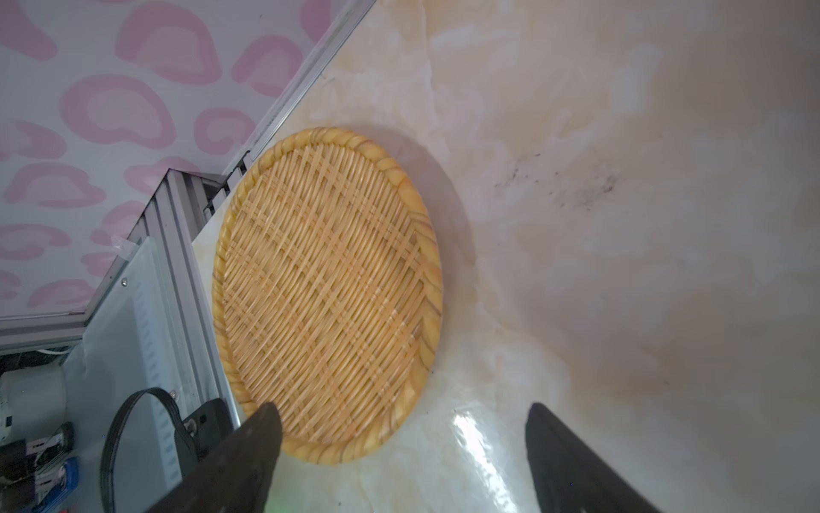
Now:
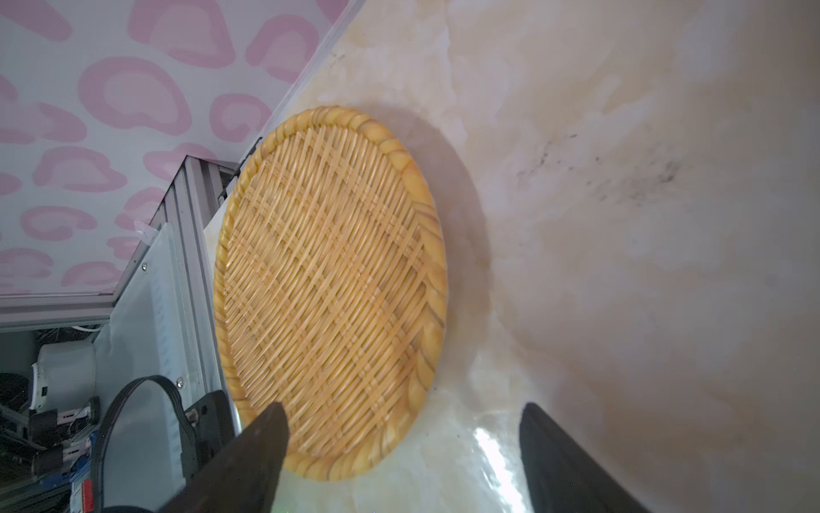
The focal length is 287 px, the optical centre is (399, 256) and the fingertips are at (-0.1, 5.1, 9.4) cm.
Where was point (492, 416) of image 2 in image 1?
[482, 389]
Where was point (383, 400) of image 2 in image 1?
[389, 385]
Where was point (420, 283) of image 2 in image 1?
[417, 280]
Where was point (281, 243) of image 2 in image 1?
[280, 252]
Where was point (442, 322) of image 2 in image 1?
[439, 312]
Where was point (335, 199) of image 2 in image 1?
[333, 210]
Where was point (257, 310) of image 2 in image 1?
[258, 316]
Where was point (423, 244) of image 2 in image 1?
[419, 247]
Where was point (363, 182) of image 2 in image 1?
[361, 194]
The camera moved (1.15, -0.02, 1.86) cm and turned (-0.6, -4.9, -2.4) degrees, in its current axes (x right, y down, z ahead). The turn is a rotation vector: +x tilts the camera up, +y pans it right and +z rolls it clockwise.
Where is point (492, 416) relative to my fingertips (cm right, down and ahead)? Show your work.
Same point in image 1: (482, 389)
Lens distortion: small
Without the rotation = (482, 389) rotated by (0.6, 4.9, 2.4) degrees = (503, 393)
Disparity in y = 393 - 416 = -23 px
Pixels from centre = 393 - 256 = 137 px
Depth = (focal length * move down - pixels from centre * move ahead) / disparity = (287 * (-0.02) - 137 * 1.86) / (-23) = (-5.74 - 254.82) / (-23) = -260.56 / (-23) = 11.3 cm
Right of the camera: about 3.7 cm
Down from the camera: about 5.9 cm
From the fingertips = (right, down, depth) - fingertips = (3.7, 5.9, 11.3) - (-0.1, 5.1, 9.4) = (3.8, 0.8, 1.9) cm
Between the fingers? maybe
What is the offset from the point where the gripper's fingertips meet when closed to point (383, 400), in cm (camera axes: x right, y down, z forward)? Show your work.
Same point in image 1: (389, 385)
Lens distortion: small
Without the rotation = (389, 385) rotated by (0.6, 4.9, 2.4) degrees = (408, 381)
Disparity in x = 408 - 383 = 25 px
Pixels from centre = 408 - 399 = 9 px
Depth = (focal length * move right - pixels from centre * move ahead) / disparity = (287 * 1.15 - 9 * 1.86) / 25 = (330.05 - 16.74) / 25 = 313.31 / 25 = 12.5 cm
Right of the camera: about -0.7 cm
Down from the camera: about 5.9 cm
From the fingertips = (right, down, depth) - fingertips = (-0.7, 5.9, 12.5) - (-0.1, 5.1, 9.4) = (-0.6, 0.8, 3.1) cm
Between the fingers? no
